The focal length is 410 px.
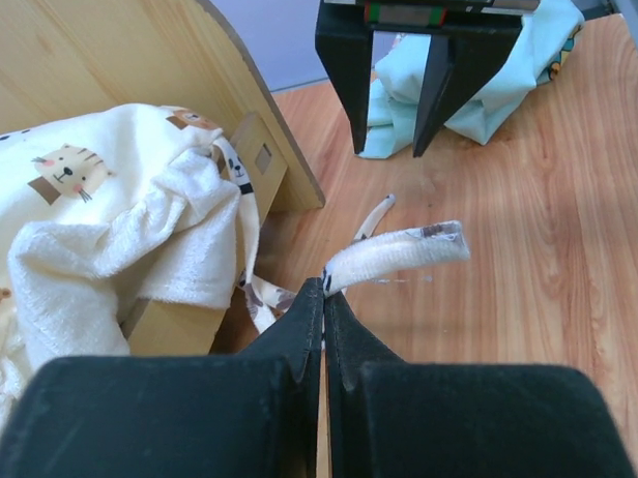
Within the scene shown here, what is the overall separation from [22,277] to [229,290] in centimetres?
9.7

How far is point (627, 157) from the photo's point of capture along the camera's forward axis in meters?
0.257

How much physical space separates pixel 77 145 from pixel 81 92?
0.159 metres

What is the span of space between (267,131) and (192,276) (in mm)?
134

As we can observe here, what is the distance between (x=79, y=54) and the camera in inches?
11.06

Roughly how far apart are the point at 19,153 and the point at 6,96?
213mm

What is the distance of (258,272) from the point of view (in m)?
0.322

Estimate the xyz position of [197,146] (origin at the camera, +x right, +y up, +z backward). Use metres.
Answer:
(-0.064, 0.049, -0.215)

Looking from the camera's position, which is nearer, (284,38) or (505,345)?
(505,345)

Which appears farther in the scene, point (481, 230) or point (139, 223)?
point (481, 230)

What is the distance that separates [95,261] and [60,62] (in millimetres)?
206

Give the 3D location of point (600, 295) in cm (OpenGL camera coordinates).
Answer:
(14.9, -3.0, -20.8)

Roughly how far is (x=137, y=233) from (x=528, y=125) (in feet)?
0.957

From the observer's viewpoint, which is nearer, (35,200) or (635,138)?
(35,200)

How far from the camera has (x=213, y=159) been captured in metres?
0.220

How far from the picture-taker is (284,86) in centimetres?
62.8

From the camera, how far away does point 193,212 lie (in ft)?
0.657

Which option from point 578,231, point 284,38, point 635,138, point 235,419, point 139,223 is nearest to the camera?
point 235,419

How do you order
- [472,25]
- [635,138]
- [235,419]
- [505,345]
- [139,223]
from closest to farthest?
[235,419], [472,25], [139,223], [505,345], [635,138]

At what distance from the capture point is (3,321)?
6.34 inches

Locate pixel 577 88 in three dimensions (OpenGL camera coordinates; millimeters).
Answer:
(208, 121, -318)

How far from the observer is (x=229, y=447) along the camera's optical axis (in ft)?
0.099

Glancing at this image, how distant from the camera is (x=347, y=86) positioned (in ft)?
0.602
